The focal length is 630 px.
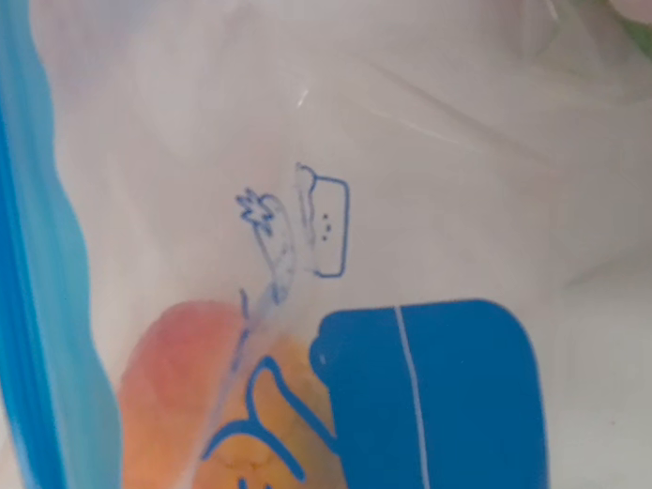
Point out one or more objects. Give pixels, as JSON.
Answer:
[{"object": "peach-coloured fruit", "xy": [231, 442]}, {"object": "zip-top bag", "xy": [204, 187]}]

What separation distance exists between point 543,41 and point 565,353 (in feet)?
0.281

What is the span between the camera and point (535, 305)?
21.4 cm

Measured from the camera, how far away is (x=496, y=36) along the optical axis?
224 millimetres

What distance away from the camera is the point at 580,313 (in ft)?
0.699

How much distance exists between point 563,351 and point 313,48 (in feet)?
0.376

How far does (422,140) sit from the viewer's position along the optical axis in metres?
0.221

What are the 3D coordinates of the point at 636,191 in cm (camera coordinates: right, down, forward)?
(8.0, -1.3, 21.7)

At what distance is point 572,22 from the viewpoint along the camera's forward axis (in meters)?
0.223

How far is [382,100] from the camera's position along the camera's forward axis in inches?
8.79

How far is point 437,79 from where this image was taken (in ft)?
0.732

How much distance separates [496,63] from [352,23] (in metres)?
0.045

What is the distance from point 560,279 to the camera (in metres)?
0.214

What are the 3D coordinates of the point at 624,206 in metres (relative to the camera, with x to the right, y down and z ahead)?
(0.077, -0.009, 0.216)
